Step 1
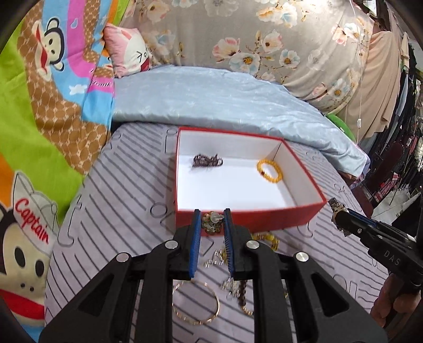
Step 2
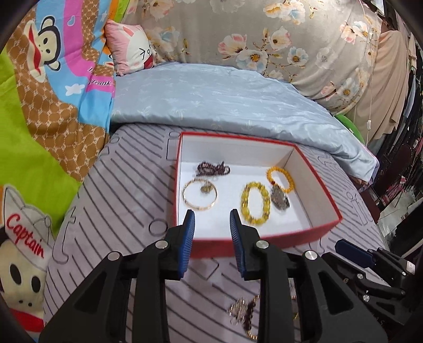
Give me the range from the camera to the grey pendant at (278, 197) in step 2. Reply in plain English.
About 0.259 meters.

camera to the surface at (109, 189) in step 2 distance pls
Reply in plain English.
Roughly 0.222 meters from the viewpoint.

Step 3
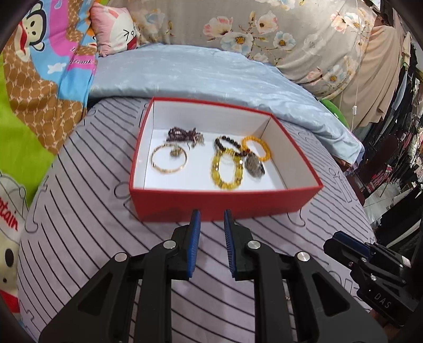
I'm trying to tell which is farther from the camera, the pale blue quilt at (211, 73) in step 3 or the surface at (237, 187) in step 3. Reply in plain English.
I think the pale blue quilt at (211, 73) in step 3.

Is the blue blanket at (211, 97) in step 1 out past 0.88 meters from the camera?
no

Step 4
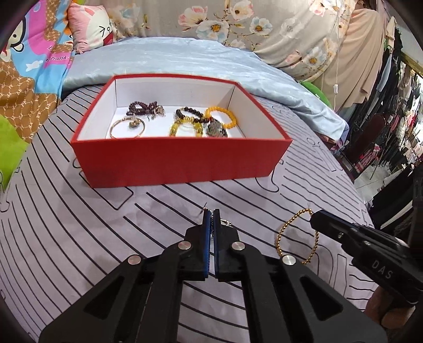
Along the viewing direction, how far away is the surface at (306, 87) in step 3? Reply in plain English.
Depth: 1.013 meters.

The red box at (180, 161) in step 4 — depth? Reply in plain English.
Around 0.148 meters.

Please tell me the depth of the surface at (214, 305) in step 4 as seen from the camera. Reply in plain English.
0.103 meters or so.

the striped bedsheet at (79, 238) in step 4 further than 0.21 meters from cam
no

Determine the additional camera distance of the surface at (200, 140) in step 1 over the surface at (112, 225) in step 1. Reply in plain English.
Around 0.127 meters, I think.

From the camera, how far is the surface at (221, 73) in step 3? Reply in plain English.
Roughly 0.554 meters from the viewpoint.

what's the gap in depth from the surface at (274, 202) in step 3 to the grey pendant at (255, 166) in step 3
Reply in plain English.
Roughly 0.076 meters farther from the camera.

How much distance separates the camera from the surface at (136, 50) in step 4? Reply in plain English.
0.476 meters from the camera.

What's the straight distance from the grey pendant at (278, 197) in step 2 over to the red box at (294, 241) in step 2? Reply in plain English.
~0.094 meters

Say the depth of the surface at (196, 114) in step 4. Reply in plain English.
It's 0.277 meters away.

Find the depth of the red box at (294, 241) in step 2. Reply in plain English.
Around 0.177 meters.

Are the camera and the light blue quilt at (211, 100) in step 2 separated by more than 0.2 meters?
yes

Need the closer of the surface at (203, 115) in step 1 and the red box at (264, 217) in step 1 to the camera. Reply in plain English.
The red box at (264, 217) in step 1, it seems.

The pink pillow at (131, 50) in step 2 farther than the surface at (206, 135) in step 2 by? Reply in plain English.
I'd say 0.320 meters.

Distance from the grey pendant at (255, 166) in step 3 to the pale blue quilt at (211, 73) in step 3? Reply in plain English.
About 0.429 meters.

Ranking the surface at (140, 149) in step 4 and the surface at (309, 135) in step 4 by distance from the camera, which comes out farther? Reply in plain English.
It's the surface at (309, 135) in step 4.

